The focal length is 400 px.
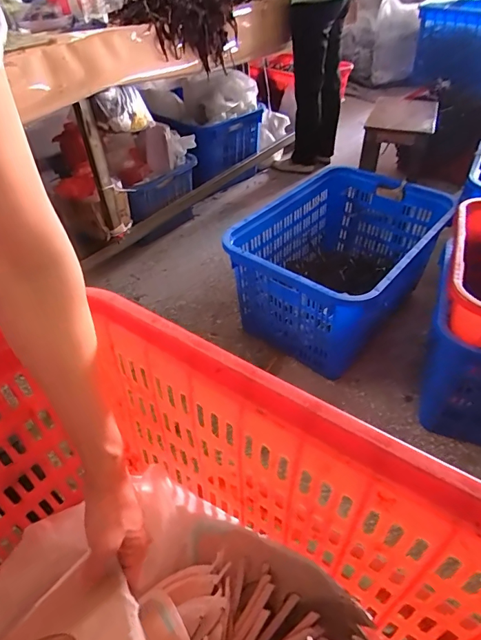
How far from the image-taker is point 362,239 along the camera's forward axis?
62.89 inches

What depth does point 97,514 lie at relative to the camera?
36.8 centimetres

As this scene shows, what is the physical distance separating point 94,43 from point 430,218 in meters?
1.201

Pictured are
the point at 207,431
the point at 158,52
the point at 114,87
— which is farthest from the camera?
the point at 158,52

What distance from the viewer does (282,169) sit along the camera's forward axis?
2352 mm

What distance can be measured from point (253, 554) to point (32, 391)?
31.1cm

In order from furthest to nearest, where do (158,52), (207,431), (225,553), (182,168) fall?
(182,168) > (158,52) > (225,553) > (207,431)

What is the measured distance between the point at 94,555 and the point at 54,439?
0.152 meters

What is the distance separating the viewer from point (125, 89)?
1.296 metres

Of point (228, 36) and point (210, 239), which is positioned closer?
point (228, 36)

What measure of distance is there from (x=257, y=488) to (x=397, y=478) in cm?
16.0

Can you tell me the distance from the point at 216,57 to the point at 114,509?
164.4 cm

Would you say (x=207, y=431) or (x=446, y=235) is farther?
(x=446, y=235)

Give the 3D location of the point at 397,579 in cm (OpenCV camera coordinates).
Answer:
(13.0, 21.5, 33.5)

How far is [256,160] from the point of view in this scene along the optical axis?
2327 millimetres

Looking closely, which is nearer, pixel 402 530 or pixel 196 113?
pixel 402 530

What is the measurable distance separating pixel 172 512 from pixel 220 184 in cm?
187.8

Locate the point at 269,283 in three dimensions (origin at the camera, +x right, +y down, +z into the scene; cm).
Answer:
(8.0, -10.3, 112.8)

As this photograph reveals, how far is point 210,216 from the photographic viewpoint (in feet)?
6.932

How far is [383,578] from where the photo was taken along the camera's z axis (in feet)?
1.147

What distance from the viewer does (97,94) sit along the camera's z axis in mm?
1243

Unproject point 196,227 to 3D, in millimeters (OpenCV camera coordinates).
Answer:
(-210, -438, 1912)

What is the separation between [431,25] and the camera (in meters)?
2.191
